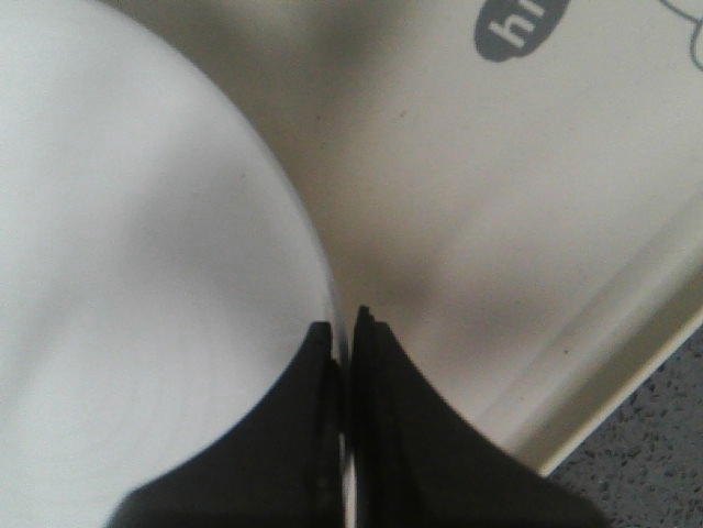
The camera sees the surface at column 404, row 202 at a depth of 0.144 m.
Along the camera's viewing axis, the surface at column 358, row 322 is 0.123 m out.
The Euclidean distance from the surface at column 358, row 322 to the surface at column 378, row 87 measures 0.060 m.
Looking through the camera, the surface at column 300, row 187 is about 0.144 m away.
Seen from the camera, the surface at column 28, row 210 lies at a depth of 0.147 m.
Seen from the camera, the surface at column 398, row 399 lies at a depth of 0.086 m.
The distance from the camera to the surface at column 378, row 87 is 0.138 m.
